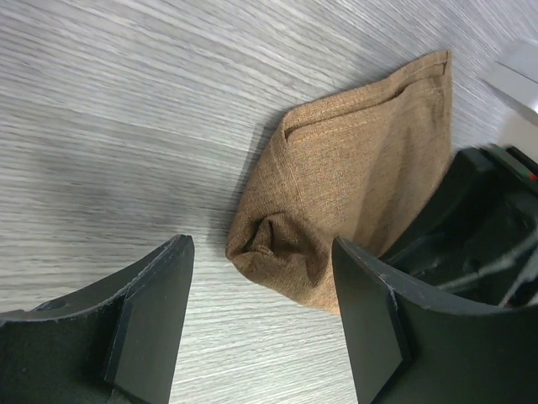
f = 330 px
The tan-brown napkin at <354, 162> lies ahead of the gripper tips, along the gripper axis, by 76 millimeters.
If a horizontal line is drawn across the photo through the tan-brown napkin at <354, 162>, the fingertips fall below it.
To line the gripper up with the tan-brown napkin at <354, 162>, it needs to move 59 millimeters to the right.
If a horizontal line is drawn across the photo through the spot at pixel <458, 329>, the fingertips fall above it.
